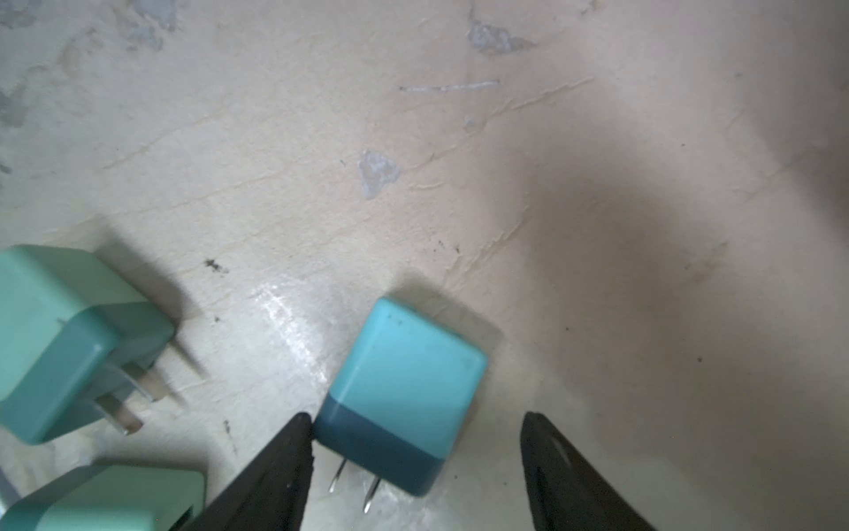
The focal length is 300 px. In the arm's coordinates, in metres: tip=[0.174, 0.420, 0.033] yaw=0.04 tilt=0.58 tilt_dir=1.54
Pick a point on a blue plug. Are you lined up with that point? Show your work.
Blue plug: pixel (414, 367)
Where the gripper would land: (421, 433)
Error right in the image: about -0.003 m
Error up in the image: about 0.020 m
Image right, in the arm's axes = (cos(yaw), sin(yaw)) = (cos(0.04), sin(0.04)) = (0.999, 0.040)
Image up, in the arm's axes = (-sin(yaw), cos(yaw)) = (-0.040, 0.999)
Move = error right * image right + error up * image up = -0.003 * (0.999, 0.040) + 0.020 * (-0.040, 0.999) = (-0.004, 0.020) m
Target = tip + move = (0.174, 0.420) + (-0.004, 0.020) = (0.170, 0.440) m
Length of the move = sqrt((-0.004)^2 + 0.020^2) = 0.02040 m
Lined up (within 0.02 m)? 0.02040 >= 0.02, so no
